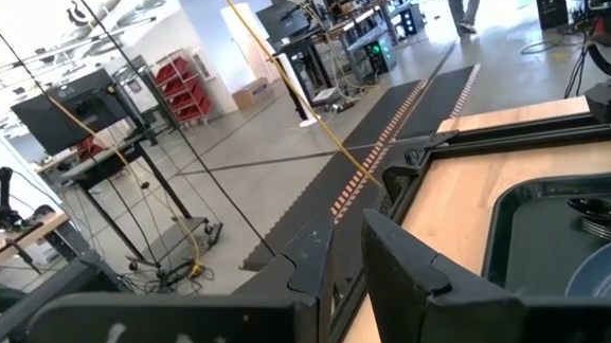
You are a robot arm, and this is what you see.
How much farther than pixel (x=604, y=152) is pixel (x=79, y=184) from the camera in feet? Digits only.
5.7
the depth at pixel (x=456, y=72) in feet? Digits only.
11.2
Okay, pixel (x=4, y=321) versus pixel (x=55, y=266): which one's closer to the camera?
pixel (x=4, y=321)
What is the distance between pixel (x=456, y=72) and pixel (x=184, y=106), measured point to point in feet? Digits only.
13.9
Depth estimate for pixel (x=609, y=222), please. [feet] Digits only.
1.3
